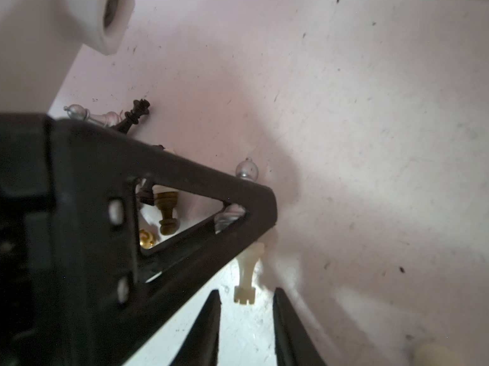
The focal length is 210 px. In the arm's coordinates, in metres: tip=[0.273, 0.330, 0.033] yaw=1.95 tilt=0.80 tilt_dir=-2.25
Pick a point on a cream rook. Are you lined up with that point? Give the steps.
Cream rook: pixel (246, 275)
Where the gripper would land, going straight down: (260, 292)
Gap right in the image ≈ -0.007 m
Gap up in the image ≈ 0.006 m
Image right, in the arm's axes = (cos(yaw), sin(yaw)) = (cos(1.95), sin(1.95)) = (-0.370, 0.929)
Image up, in the arm's axes = (-sin(yaw), cos(yaw)) = (-0.929, -0.370)
Move = gap right · image right + gap up · image up = -0.007 · (-0.370, 0.929) + 0.006 · (-0.929, -0.370) = (-0.003, -0.009) m
Goal = tip + move = (0.273, 0.330) + (-0.003, -0.009) = (0.270, 0.321) m
Distance to move = √((-0.003)² + (-0.009)²) = 0.009 m
Lined up (within 0.02 m)? 0.009 < 0.02, so yes
